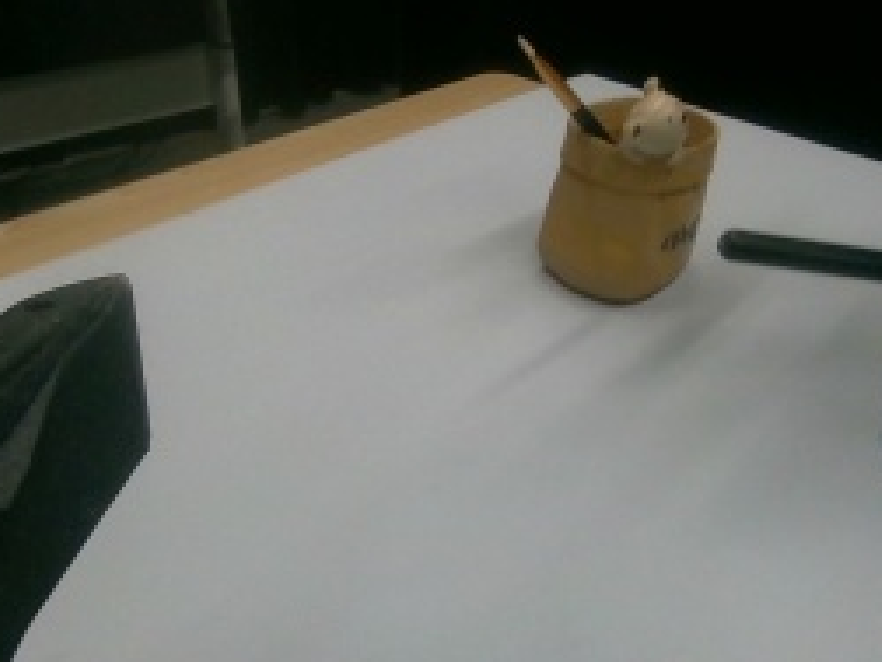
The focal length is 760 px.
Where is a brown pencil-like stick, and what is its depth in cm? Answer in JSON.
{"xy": [547, 71], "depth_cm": 32.8}
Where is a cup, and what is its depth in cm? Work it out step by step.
Location: (624, 204)
Endpoints: (553, 181), (699, 217)
Apparent span = √((699 - 553)² + (217 - 181)²) = 150 px
Actual span ≈ 7.1 cm
Depth = focal length · actual span / apparent span = 760 · 7.1 / 150 = 36.0 cm
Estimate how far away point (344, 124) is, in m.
0.610
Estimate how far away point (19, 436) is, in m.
0.066
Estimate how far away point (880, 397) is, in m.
0.321
